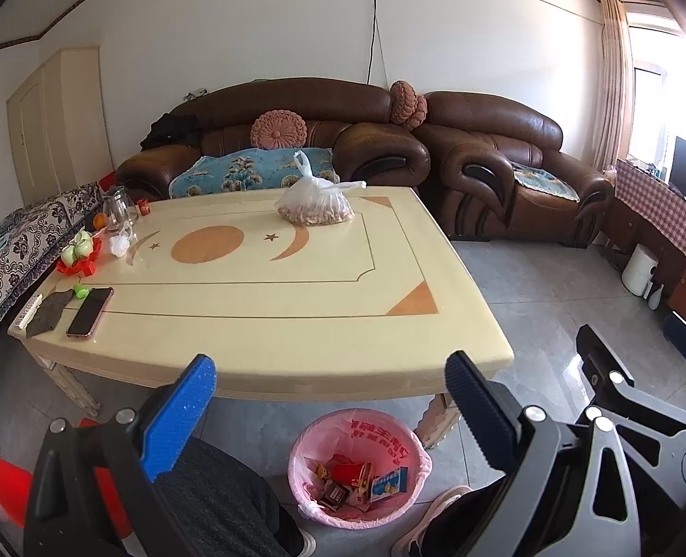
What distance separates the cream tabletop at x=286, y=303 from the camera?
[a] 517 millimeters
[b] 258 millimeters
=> [a]
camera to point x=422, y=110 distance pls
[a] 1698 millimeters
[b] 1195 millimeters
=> [a]
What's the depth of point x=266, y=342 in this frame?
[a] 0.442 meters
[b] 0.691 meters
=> [a]
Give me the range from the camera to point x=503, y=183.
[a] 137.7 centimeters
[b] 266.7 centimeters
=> [a]
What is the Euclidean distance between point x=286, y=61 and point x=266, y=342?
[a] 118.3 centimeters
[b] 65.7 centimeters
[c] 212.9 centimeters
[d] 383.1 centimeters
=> [c]
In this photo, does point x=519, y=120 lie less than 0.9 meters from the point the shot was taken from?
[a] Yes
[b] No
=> [b]
